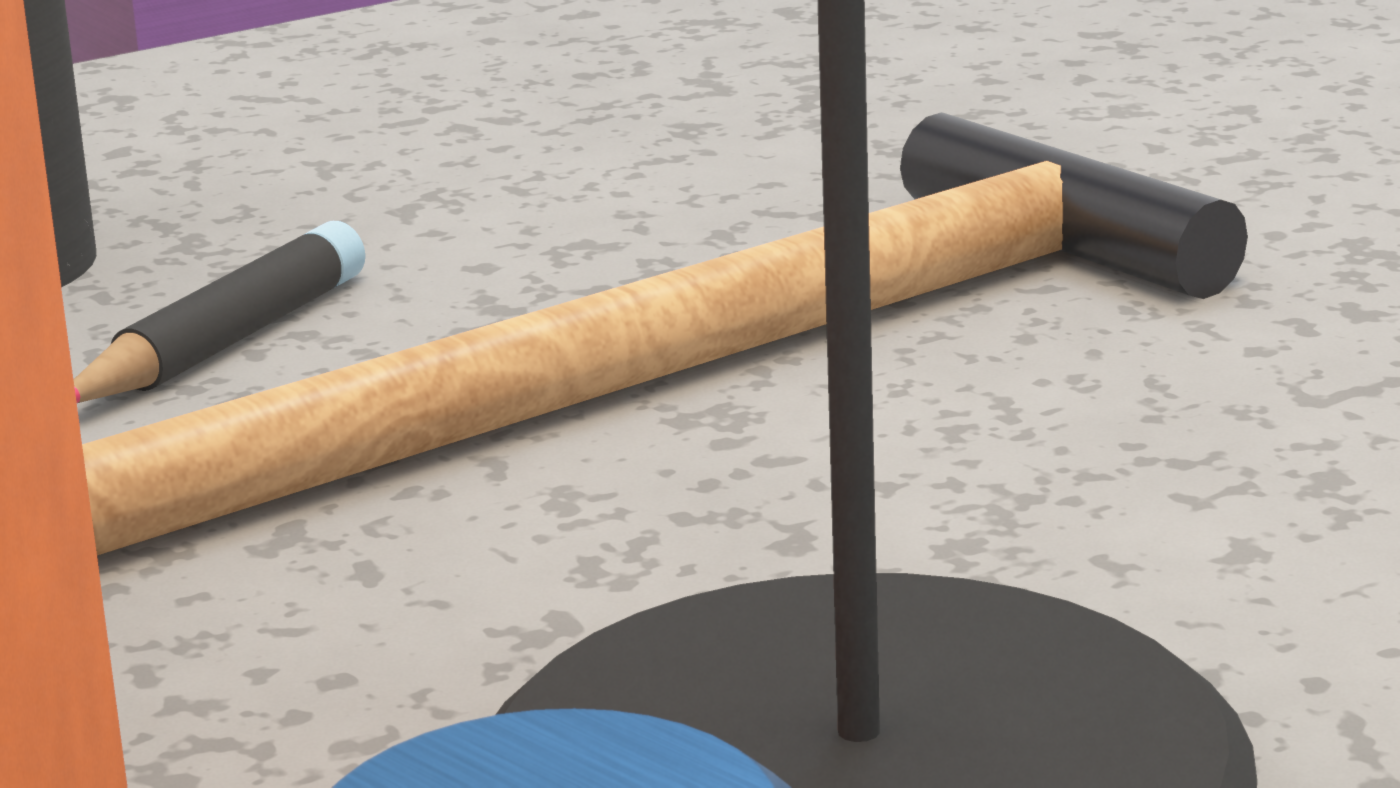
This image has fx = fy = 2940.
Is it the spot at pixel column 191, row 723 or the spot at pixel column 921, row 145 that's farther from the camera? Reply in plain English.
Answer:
Farther: the spot at pixel column 921, row 145
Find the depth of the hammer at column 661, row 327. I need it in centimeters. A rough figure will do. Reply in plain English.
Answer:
Around 72 cm.
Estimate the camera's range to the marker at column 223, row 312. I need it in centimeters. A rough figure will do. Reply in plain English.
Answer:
About 76 cm from the camera.
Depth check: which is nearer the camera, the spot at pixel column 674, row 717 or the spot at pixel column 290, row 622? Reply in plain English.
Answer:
The spot at pixel column 674, row 717 is closer to the camera.
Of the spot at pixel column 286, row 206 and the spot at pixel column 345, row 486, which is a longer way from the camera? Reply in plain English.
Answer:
The spot at pixel column 286, row 206.
